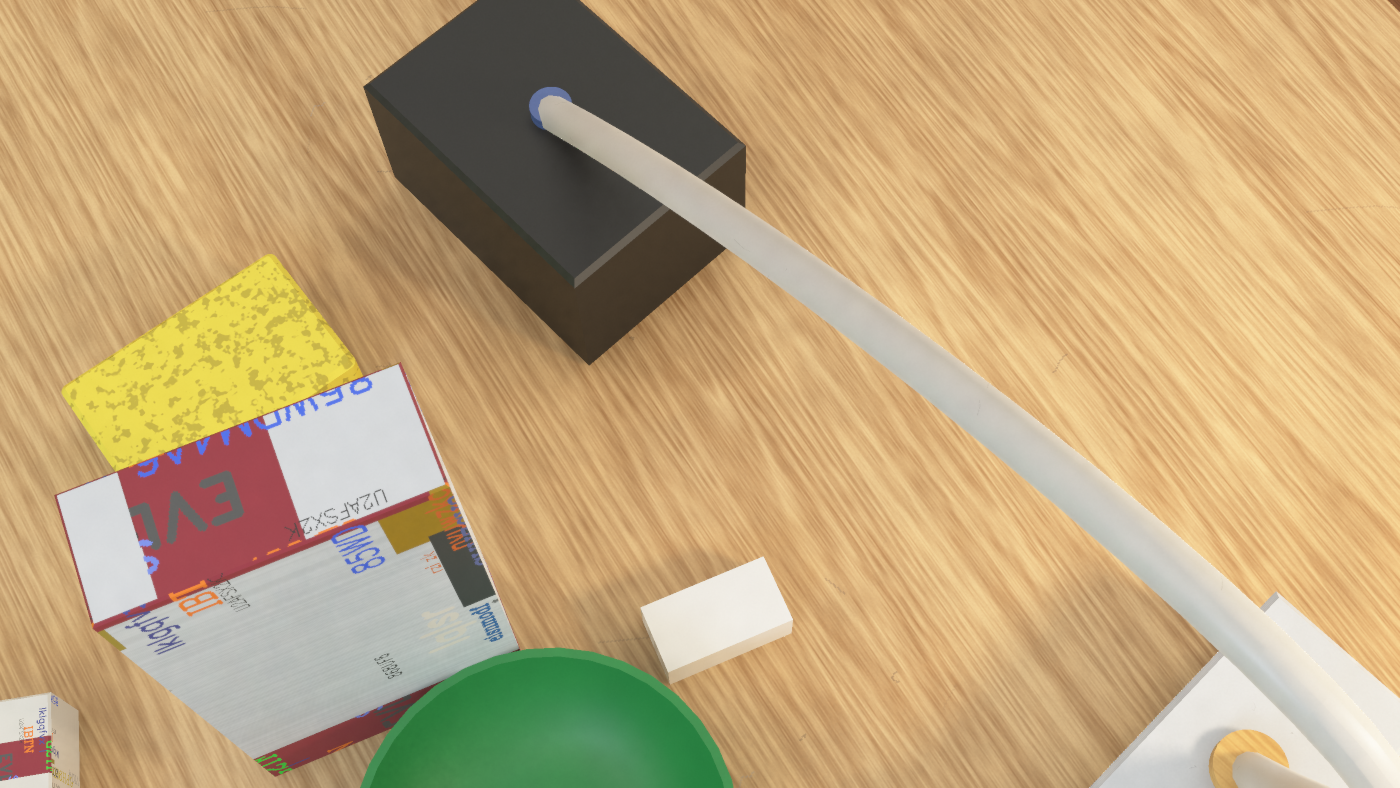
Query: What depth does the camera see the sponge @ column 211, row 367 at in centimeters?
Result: 60.5 cm
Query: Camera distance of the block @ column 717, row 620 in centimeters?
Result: 57.9 cm
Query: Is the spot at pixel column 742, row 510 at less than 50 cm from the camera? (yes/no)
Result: No
